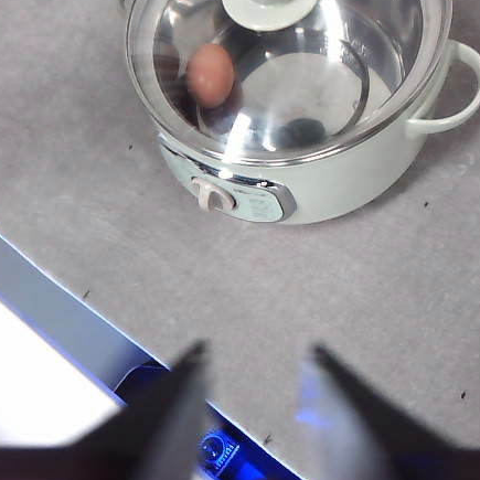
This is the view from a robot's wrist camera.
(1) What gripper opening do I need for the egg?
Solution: 45 millimetres
